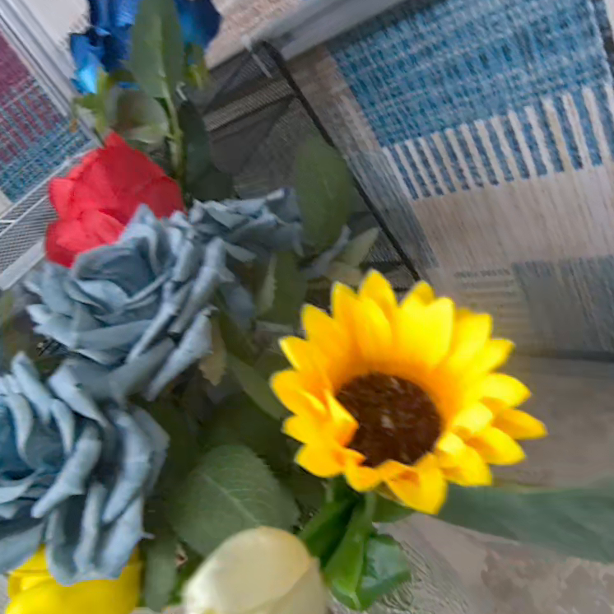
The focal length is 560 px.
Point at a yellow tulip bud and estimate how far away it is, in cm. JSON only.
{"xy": [67, 595], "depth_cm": 19.3}
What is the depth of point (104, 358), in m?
0.202
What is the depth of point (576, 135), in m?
0.432
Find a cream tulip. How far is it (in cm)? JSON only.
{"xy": [251, 607], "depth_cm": 13.6}
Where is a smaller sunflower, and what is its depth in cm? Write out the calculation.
Pixel: (398, 411)
Edges: (293, 437), (511, 345)
Size in the image = √((511 − 293)² + (437 − 345)²) = 237 px
True size ≈ 6.9 cm
Depth = focal length × true size ÷ size in the image = 560 × 6.9 ÷ 237 = 16.3 cm
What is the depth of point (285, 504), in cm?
19.7
